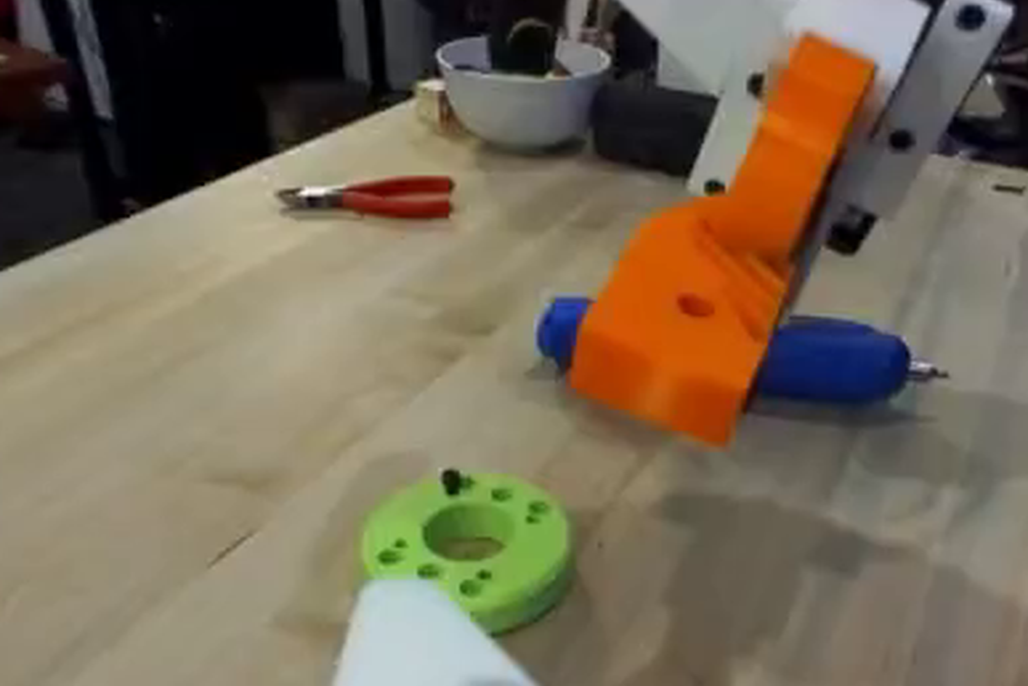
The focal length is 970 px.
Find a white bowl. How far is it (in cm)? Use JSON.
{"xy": [521, 113], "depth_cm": 81.8}
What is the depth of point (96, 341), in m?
0.562
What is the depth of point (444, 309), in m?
0.614
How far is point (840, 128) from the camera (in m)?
0.224
